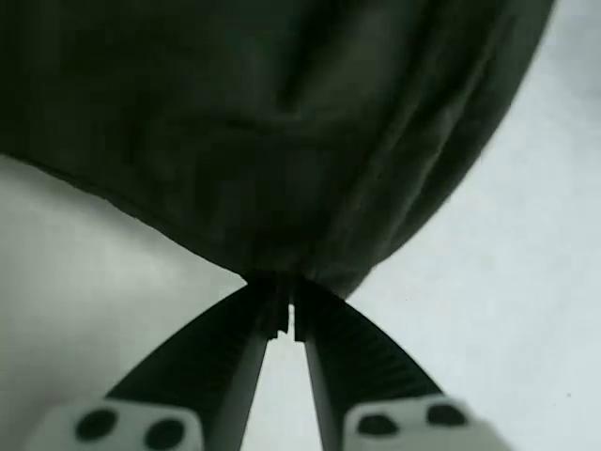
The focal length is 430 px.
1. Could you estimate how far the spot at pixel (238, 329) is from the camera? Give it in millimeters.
106
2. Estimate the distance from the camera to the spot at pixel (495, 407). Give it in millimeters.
172
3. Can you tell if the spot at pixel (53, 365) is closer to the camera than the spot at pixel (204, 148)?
No
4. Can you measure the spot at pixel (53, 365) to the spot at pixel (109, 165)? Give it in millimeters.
85
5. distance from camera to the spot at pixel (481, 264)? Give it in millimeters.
162
